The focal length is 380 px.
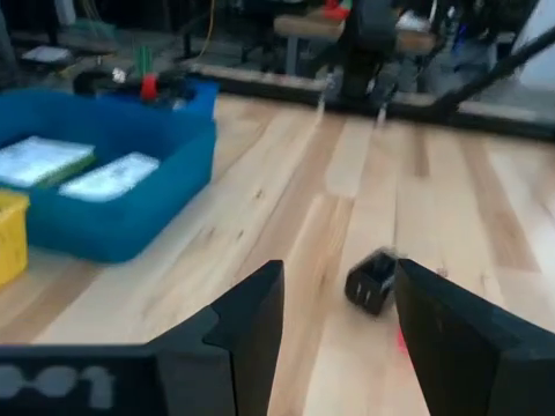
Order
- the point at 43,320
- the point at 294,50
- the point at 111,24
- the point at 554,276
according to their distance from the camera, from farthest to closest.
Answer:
the point at 111,24
the point at 294,50
the point at 554,276
the point at 43,320

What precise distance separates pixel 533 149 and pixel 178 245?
0.574m

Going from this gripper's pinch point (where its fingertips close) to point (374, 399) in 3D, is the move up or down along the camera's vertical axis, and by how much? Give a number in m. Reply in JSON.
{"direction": "down", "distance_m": 0.094}

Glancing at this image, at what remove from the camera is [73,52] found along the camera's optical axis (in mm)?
4090

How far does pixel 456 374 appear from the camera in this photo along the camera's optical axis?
0.069 meters

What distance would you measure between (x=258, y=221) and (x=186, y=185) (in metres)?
0.078

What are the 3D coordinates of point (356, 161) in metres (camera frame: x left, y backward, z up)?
(-0.108, -0.502, 0.064)

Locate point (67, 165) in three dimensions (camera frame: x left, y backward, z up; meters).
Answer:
(0.222, -0.416, 0.045)

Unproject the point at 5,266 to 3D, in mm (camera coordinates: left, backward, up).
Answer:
(193, -281, -42)

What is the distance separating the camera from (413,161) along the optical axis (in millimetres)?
511

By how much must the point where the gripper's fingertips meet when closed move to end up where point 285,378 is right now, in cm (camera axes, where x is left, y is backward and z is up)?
(1.4, -12.0, -8.4)

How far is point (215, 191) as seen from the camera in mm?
417

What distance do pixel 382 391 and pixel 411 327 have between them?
0.517 feet

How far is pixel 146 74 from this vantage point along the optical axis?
511 mm

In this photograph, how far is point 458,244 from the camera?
350mm

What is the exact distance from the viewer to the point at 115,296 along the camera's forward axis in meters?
0.280

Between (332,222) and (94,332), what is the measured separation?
22.4 cm

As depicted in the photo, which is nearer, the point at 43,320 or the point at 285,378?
the point at 285,378

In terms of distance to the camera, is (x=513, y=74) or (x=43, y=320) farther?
(x=513, y=74)

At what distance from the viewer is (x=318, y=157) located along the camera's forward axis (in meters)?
0.507

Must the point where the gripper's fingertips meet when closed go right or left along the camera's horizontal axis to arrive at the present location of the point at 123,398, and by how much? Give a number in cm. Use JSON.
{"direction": "left", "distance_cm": 3.4}

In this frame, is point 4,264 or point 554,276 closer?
point 4,264

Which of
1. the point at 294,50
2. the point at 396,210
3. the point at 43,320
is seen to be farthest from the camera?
the point at 294,50

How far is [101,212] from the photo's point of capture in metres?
0.273

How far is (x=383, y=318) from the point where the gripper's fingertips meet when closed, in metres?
0.183

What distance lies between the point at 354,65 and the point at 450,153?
223 millimetres
